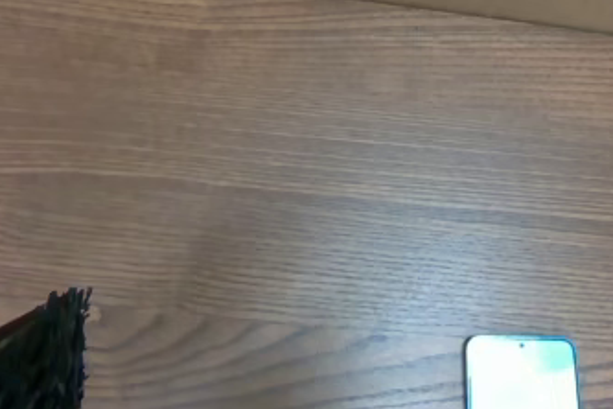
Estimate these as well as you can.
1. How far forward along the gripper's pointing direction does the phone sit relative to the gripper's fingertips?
Approx. 21.6 cm.
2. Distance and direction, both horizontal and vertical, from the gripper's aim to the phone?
Right 9.5 cm, down 24.5 cm.
